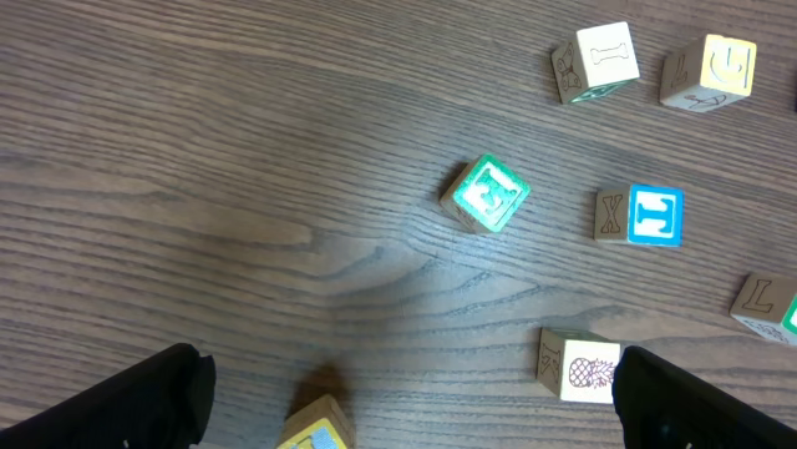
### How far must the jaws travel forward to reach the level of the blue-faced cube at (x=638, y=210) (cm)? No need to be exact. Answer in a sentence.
Along where the gripper points, the separation between its tips and the blue-faced cube at (x=638, y=210) is 12 cm.

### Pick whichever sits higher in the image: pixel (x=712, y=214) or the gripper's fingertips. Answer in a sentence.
In the image, pixel (x=712, y=214) appears higher than the gripper's fingertips.

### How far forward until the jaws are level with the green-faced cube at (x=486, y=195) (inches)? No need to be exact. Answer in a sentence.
The forward distance from the fingertips along the gripper's axis to the green-faced cube at (x=486, y=195) is 5 in.

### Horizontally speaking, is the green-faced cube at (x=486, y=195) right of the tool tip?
Yes.

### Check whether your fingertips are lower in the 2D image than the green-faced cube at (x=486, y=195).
Yes.

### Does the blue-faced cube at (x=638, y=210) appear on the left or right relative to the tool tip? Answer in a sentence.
The side of the gripper that the blue-faced cube at (x=638, y=210) is on is the right.

